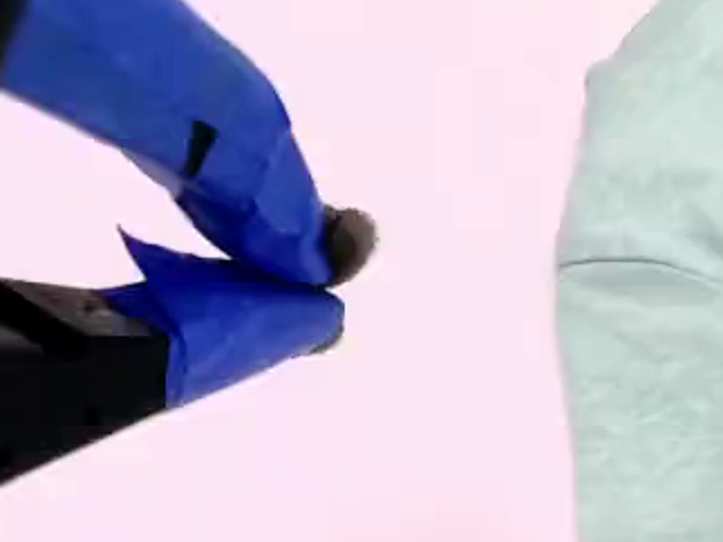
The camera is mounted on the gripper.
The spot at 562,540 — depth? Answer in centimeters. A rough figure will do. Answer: Around 19 centimeters.
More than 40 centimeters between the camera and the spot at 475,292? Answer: No.
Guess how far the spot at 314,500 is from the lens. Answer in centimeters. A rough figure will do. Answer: Around 24 centimeters.
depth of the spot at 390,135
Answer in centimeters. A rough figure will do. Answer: Around 28 centimeters.
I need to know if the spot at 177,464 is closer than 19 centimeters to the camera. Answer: No.
